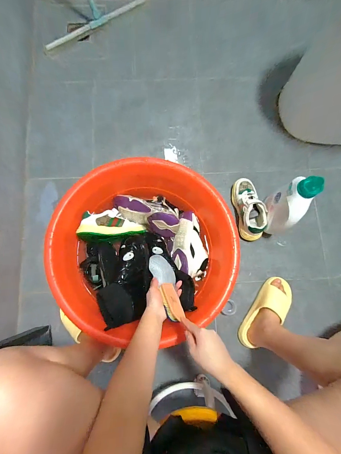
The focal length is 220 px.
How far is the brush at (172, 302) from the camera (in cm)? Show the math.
Opposite edges: (165, 283), (178, 322)
Physical span across the line of sight ~ 10.5 cm
Span in the image = sqrt((178 - 165)**2 + (322 - 283)**2) = 41 px
Distance = focal length * physical span / span in the image = 220 * 10.5 / 41 = 56.3 cm
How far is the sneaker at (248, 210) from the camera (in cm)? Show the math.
Opposite edges: (242, 177), (257, 239)
Physical span across the line of sight ~ 22.1 cm
Span in the image = sqrt((257 - 242)**2 + (239 - 177)**2) = 64 px
Distance = focal length * physical span / span in the image = 220 * 22.1 / 64 = 76.0 cm
